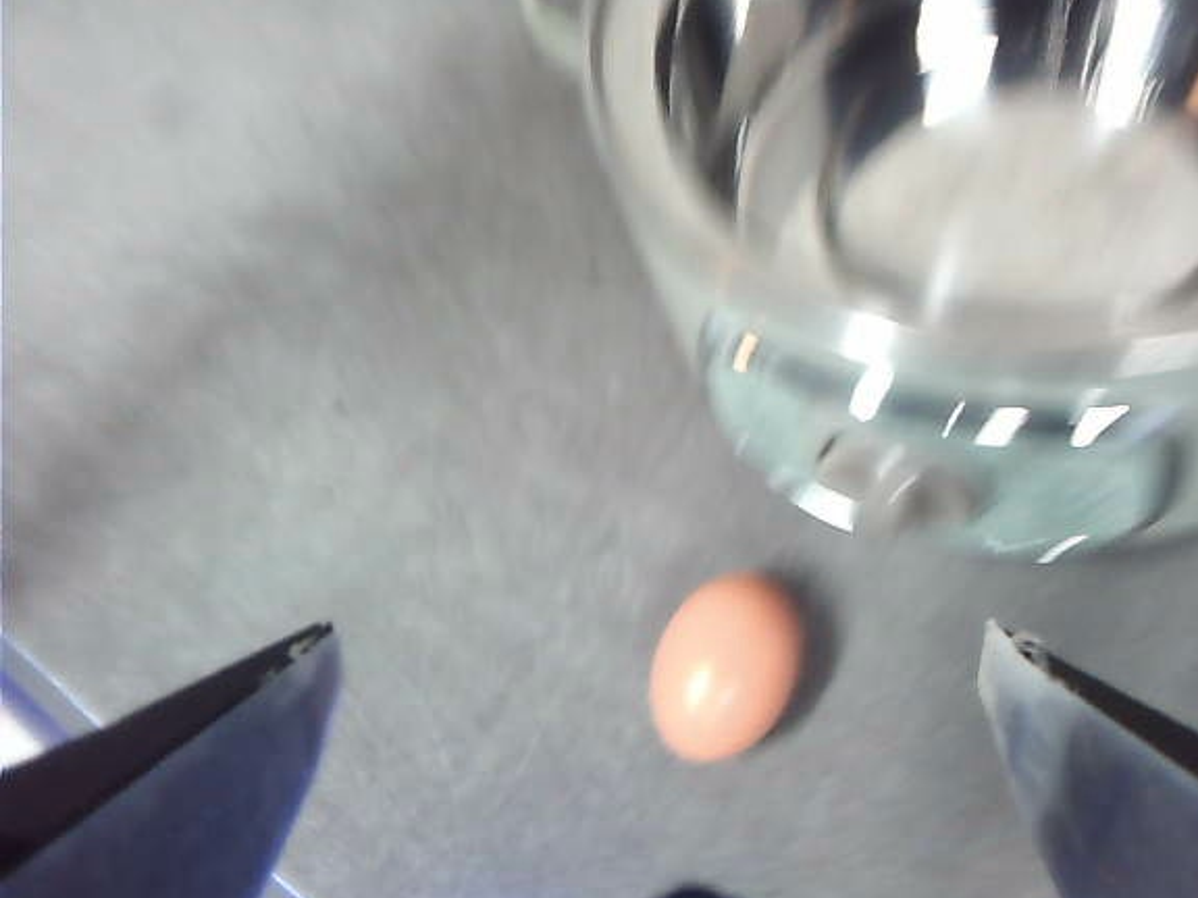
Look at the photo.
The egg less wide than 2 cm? No.
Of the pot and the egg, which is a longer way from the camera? The egg is the farther one.
